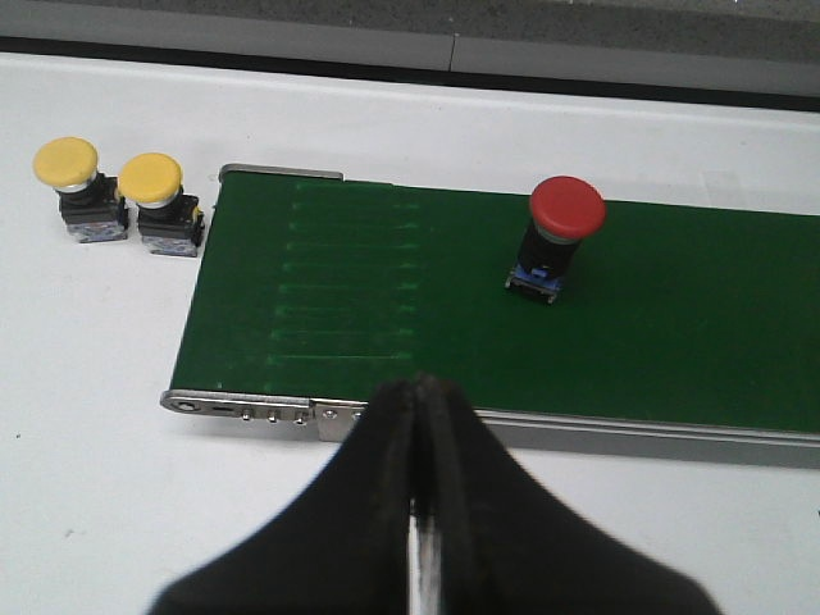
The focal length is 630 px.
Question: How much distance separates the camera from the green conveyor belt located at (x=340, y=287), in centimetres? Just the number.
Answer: 37.8

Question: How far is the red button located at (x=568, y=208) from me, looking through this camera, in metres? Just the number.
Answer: 0.323

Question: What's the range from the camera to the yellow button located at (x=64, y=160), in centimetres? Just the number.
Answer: 39.5

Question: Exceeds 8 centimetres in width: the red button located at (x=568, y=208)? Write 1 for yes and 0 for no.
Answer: 0

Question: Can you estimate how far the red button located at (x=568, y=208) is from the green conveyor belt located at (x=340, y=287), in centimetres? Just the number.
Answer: 14.1

